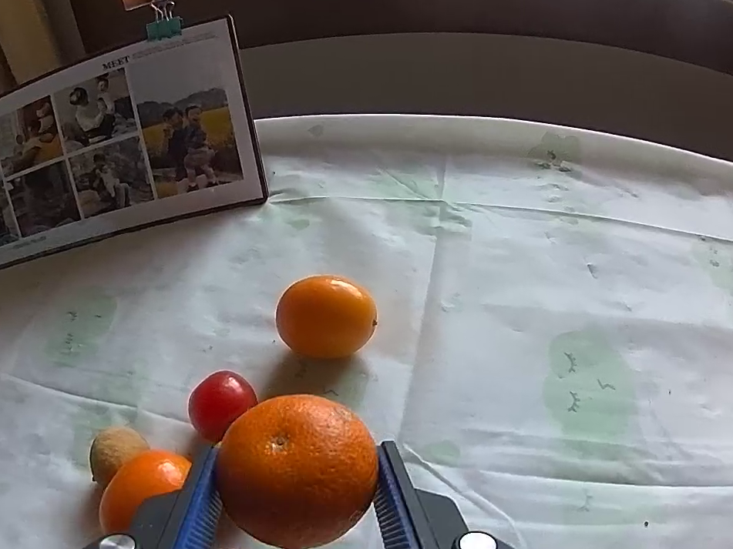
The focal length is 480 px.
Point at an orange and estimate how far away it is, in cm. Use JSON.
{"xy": [298, 470], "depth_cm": 9.9}
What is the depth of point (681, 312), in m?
0.191
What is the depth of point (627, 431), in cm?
15.7
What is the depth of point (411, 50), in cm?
54.5
